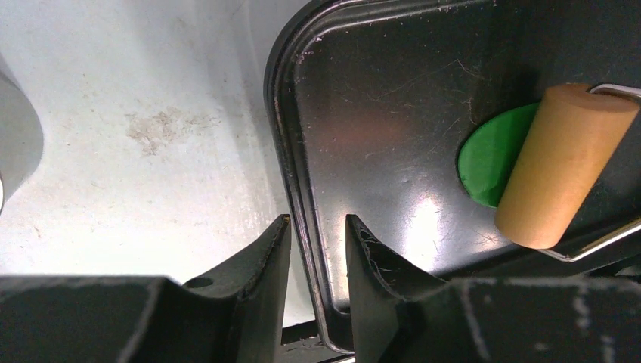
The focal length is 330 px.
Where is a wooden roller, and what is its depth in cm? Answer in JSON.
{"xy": [581, 122], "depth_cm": 16.1}
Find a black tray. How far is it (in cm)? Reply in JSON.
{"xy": [392, 72], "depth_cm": 16.2}
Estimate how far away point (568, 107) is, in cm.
16.2
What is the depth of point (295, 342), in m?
0.254
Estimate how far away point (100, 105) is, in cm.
13.4
